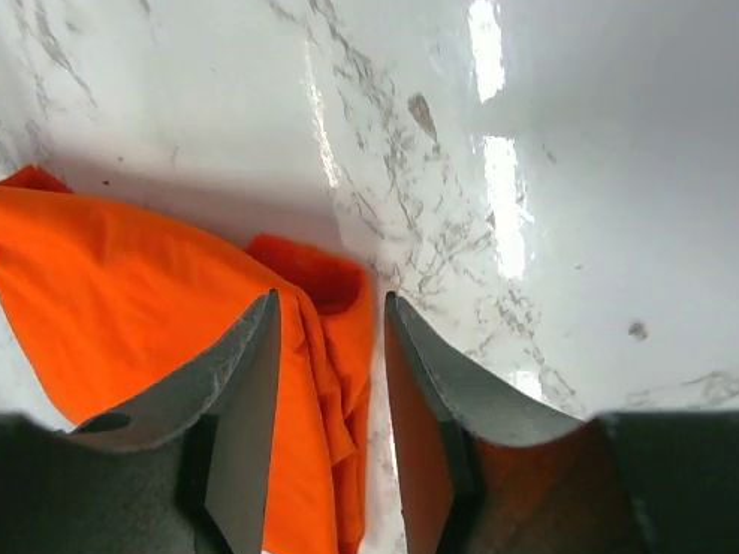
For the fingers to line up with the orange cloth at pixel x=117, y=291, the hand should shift 0.099 metres to the left.
